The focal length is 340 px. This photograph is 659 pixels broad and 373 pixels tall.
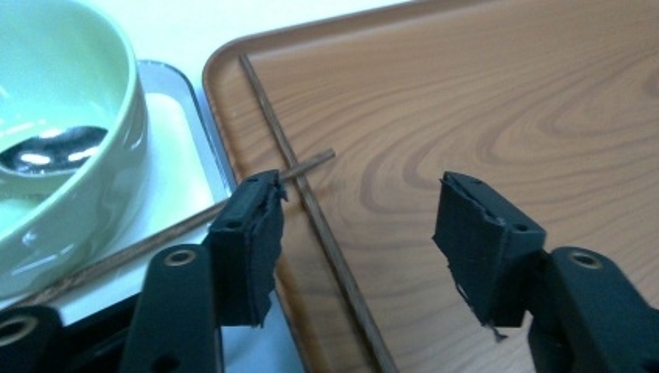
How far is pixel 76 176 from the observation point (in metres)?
0.09

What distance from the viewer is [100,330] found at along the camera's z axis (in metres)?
0.06

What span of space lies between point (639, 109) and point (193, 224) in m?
0.27

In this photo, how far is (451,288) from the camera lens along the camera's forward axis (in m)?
0.15

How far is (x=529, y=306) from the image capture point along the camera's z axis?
7.5 centimetres

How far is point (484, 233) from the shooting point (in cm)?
8.0

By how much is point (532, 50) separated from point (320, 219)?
196 mm

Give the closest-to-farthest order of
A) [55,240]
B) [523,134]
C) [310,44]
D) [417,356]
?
[55,240] < [417,356] < [523,134] < [310,44]

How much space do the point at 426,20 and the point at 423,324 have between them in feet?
0.67

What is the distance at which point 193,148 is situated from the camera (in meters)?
0.17

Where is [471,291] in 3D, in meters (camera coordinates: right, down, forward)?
(0.036, 0.027, 0.085)

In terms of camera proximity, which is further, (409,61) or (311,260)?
(409,61)

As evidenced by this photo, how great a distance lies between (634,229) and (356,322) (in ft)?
0.49

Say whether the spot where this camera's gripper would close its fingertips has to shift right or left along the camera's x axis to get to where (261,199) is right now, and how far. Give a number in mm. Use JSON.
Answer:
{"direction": "left", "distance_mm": 27}

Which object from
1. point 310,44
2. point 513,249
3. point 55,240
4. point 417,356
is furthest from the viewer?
point 310,44

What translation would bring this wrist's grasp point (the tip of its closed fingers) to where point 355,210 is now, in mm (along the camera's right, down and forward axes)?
(3, 4, 48)

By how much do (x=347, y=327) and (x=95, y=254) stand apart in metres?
0.10

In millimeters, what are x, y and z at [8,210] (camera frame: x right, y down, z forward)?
(-135, 10, 141)

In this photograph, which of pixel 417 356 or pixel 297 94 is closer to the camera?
pixel 417 356

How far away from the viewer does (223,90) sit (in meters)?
0.19

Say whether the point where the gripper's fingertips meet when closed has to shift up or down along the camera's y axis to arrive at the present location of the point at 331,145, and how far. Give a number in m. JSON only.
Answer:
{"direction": "up", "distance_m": 0.030}

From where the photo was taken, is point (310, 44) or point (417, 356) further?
point (310, 44)

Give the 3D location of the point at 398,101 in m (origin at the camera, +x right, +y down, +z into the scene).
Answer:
(0.041, -0.050, 0.199)

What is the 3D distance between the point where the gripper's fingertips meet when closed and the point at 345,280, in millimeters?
45

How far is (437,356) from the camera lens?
13.4 centimetres

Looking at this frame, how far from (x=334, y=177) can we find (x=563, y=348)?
12.0cm

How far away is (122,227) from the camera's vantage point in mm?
140
